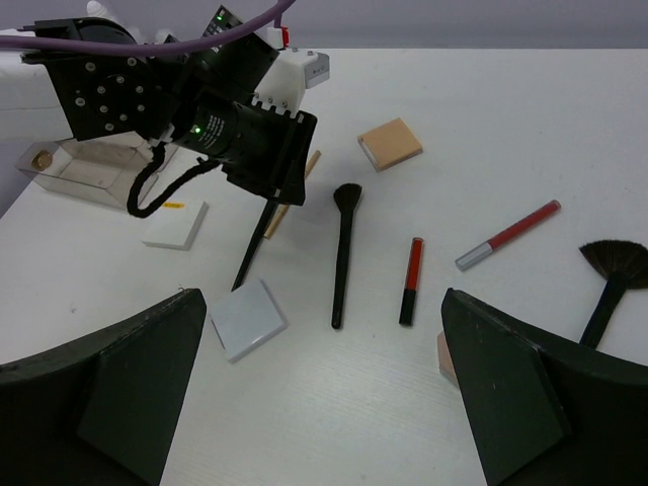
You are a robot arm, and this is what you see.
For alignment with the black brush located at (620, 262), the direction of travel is right.
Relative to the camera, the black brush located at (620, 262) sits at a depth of 0.385 m.
